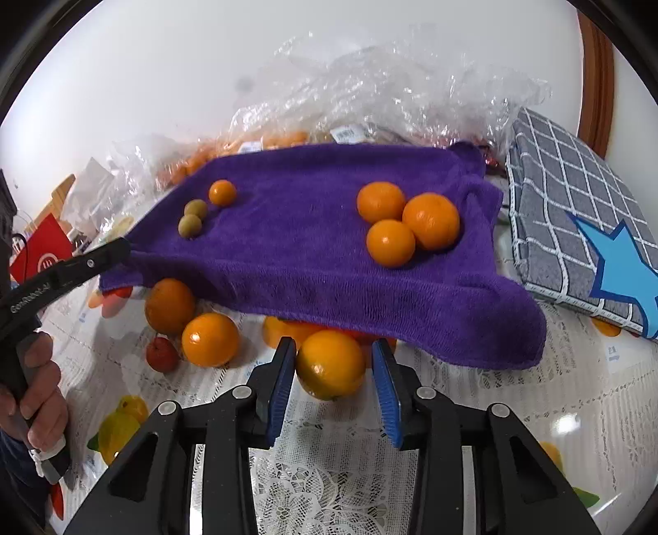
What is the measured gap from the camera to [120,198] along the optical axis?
12.52 inches

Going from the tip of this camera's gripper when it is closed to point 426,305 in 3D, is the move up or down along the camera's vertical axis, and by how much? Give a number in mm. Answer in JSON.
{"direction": "up", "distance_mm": 24}

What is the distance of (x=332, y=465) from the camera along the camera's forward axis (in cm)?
9.5

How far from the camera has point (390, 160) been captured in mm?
257

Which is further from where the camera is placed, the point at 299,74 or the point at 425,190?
the point at 299,74

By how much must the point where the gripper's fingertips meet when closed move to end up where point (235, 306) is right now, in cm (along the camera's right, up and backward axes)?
(-6.7, 1.8, -3.5)

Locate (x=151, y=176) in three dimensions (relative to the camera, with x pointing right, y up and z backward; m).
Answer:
(-0.315, 0.178, -0.332)

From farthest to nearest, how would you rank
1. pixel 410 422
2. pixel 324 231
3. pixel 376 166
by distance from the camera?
pixel 376 166 → pixel 324 231 → pixel 410 422

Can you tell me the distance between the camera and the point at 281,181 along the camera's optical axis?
11.26 inches

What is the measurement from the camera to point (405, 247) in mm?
153

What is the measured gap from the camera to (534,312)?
0.100 meters

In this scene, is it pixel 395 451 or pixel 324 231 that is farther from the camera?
pixel 324 231

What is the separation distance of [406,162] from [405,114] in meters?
0.100

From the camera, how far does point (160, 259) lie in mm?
162

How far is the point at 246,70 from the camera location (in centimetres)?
32.8

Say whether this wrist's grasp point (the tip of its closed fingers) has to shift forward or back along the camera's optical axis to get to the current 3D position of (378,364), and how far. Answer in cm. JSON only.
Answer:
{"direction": "back", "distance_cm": 2.7}

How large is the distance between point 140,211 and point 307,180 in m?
0.300

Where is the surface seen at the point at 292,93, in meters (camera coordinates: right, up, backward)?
(-0.066, 0.304, -0.333)

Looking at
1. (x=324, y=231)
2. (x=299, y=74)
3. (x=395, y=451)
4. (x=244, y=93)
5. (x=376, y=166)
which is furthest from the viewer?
(x=244, y=93)

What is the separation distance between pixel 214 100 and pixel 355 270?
47.3 cm

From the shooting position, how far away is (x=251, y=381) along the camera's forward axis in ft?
0.285

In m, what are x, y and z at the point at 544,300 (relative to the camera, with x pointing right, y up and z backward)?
(0.148, -0.015, -0.132)

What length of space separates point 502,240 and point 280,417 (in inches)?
8.28

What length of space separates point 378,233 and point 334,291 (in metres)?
0.056

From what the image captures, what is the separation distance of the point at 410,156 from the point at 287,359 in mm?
247

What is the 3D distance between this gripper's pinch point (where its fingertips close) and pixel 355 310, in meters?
0.023
